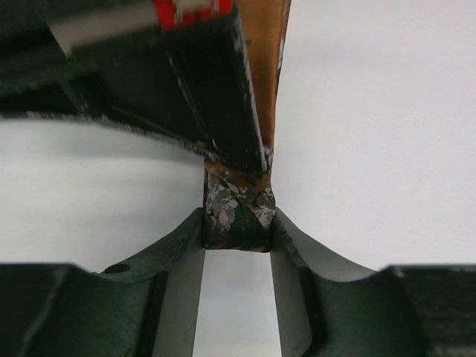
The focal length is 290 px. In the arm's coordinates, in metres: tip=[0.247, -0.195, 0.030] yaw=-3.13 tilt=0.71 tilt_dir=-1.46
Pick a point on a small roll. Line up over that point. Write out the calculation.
Small roll: pixel (238, 218)
Where the gripper would land: (236, 215)
Gap right in the image ≈ 0.002 m
Gap up in the image ≈ 0.002 m
Image right, in the arm's axes = (cos(yaw), sin(yaw)) = (cos(-3.13), sin(-3.13)) = (-1.000, -0.012)
Image up, in the arm's axes = (-sin(yaw), cos(yaw)) = (0.012, -1.000)
Move = gap right × image right + gap up × image up = 0.002 × (-1.000, -0.012) + 0.002 × (0.012, -1.000) = (-0.002, -0.002) m
New position = tip + move = (0.247, -0.195) + (-0.002, -0.002) = (0.245, -0.197) m
Length of the move = √((-0.002)² + (-0.002)²) = 0.003 m
Lined up before moving (within 0.02 m)? 0.003 < 0.02, so yes
